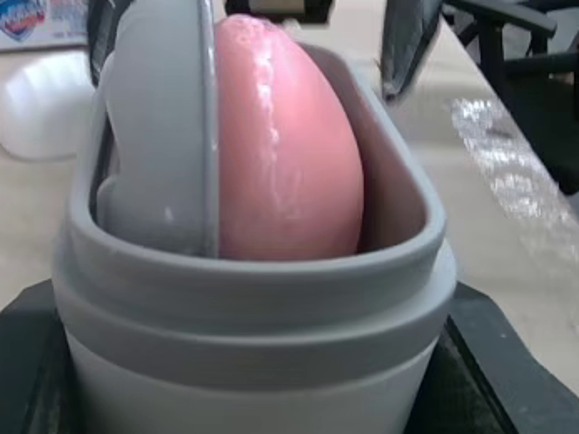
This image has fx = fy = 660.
| 3D distance between the grey insert at (162, 95) and the pink soap bar at (289, 136) | 1.4 centimetres |
| depth at the point at (432, 122) | 33.7 centimetres |
| the pink soap bar at (289, 136) camera range | 7.2 centimetres |
| Euclidean the point at (432, 122)–the point at (569, 328) | 14.7 centimetres |
| the point at (282, 281) to the point at (521, 344) dist | 3.3 centimetres |
| the grey insert at (162, 95) observed depth | 6.7 centimetres |
| the point at (177, 404) to the point at (187, 404) straight line | 0.1 centimetres |
| farther object (the point at (392, 416) | the point at (569, 328)) | the point at (569, 328) |
